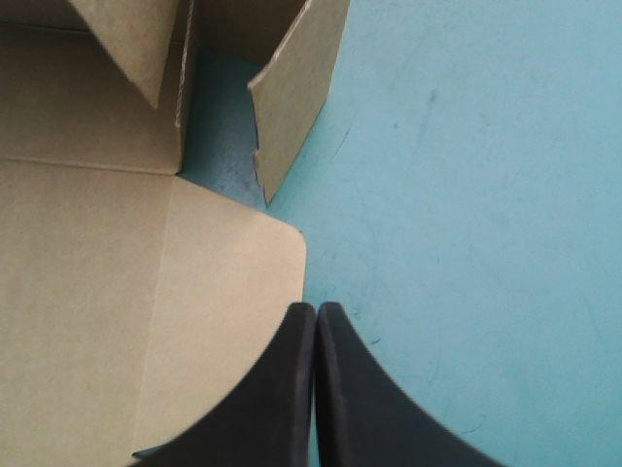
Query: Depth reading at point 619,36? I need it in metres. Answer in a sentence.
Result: The scene depth at point 619,36 is 0.388 m.
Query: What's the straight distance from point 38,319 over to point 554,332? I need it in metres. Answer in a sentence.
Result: The estimated distance from point 554,332 to point 38,319 is 0.350 m.
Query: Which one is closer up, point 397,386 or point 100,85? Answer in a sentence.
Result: Checking point 397,386 against point 100,85, the one with less depth is point 397,386.
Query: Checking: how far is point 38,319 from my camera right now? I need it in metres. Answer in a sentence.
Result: Point 38,319 is at a depth of 0.312 m.
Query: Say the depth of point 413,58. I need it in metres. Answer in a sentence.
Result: Point 413,58 lies at roughly 0.371 m from the camera.
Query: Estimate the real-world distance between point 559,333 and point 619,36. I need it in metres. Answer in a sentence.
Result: In the real scene, point 559,333 and point 619,36 are separated by 0.242 m, point to point.
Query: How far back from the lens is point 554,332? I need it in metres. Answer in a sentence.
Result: Relative to the camera, point 554,332 sits at a depth of 0.343 m.
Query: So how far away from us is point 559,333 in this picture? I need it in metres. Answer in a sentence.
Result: Measured from the camera, point 559,333 is 0.343 m away.
